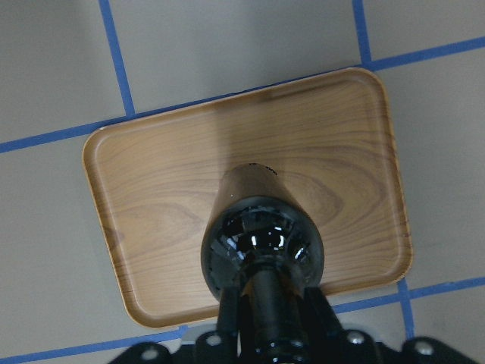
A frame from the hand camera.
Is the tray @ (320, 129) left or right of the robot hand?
right
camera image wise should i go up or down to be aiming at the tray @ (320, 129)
up
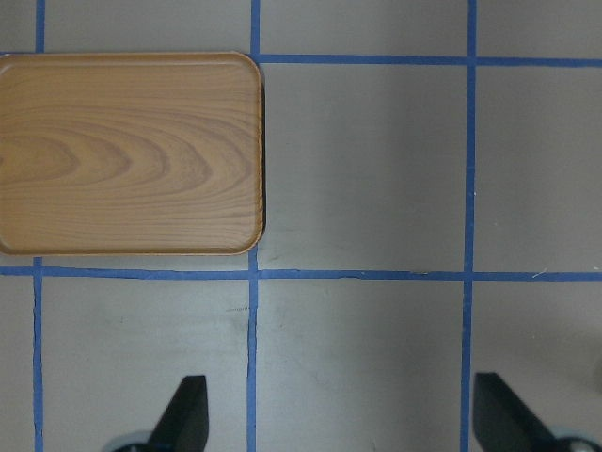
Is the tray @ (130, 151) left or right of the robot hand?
left
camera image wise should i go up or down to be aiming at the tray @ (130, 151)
up
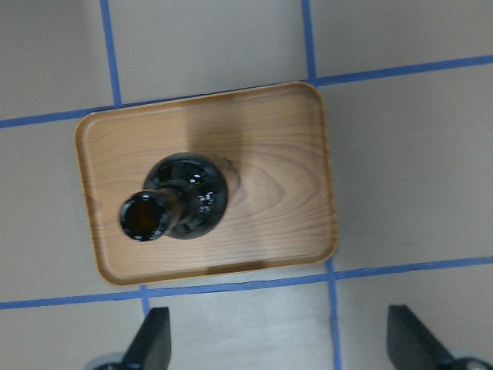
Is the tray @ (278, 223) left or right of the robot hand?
right
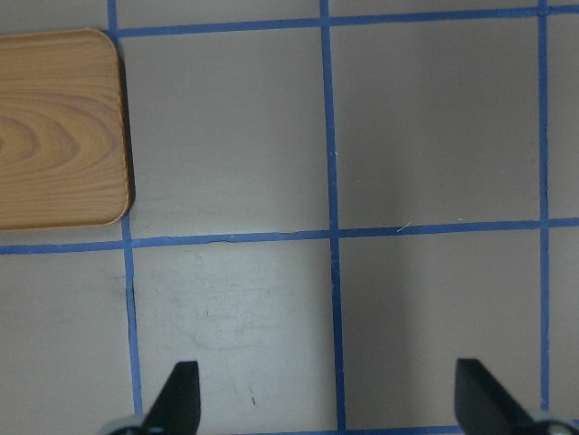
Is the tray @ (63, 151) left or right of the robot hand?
left
